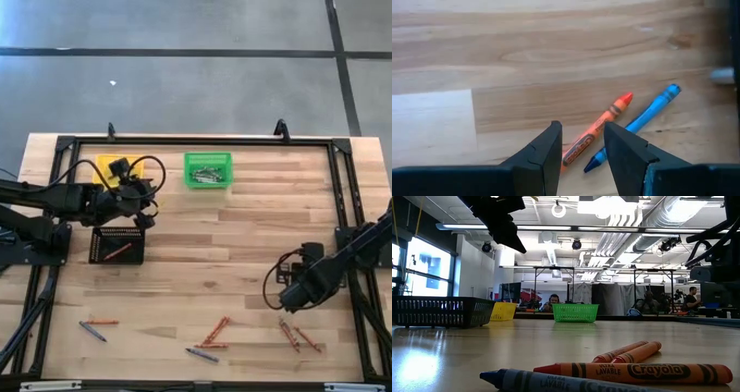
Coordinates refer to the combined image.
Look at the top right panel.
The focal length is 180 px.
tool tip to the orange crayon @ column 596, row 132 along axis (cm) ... 1.4
